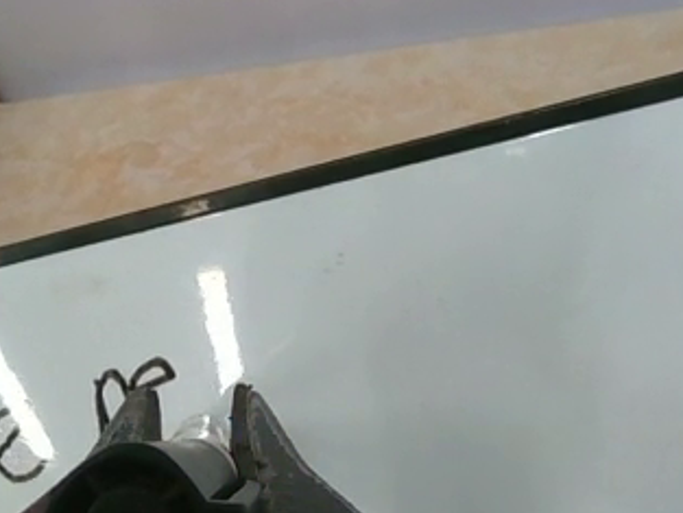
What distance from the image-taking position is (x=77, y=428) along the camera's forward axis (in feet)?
0.777

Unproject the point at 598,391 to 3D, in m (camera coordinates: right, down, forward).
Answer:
(0.061, 0.032, 0.212)

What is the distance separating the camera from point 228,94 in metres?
0.632

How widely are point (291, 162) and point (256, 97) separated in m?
0.083

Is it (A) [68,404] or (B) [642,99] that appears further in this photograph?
(A) [68,404]

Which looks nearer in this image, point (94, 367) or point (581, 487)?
point (581, 487)

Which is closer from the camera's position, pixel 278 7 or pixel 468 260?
pixel 468 260

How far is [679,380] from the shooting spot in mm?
209

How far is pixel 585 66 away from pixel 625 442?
14.83 inches

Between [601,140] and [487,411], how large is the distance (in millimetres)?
70

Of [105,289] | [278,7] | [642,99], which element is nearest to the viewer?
[642,99]

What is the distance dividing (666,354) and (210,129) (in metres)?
0.452

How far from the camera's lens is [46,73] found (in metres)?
0.715

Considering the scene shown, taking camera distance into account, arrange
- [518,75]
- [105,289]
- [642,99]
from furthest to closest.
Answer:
[518,75]
[105,289]
[642,99]

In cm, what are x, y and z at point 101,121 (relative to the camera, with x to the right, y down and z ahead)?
(-18.9, -10.7, 66.1)

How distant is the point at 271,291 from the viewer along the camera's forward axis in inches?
8.86

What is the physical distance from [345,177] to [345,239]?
15 mm

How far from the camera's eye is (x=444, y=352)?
218 millimetres

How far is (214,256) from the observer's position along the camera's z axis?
22.7 cm

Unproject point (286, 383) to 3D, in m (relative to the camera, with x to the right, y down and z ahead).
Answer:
(-0.015, 0.034, 0.226)

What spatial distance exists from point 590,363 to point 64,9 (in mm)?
567

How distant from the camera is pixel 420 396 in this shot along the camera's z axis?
220 mm

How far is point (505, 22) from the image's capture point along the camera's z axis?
595 mm
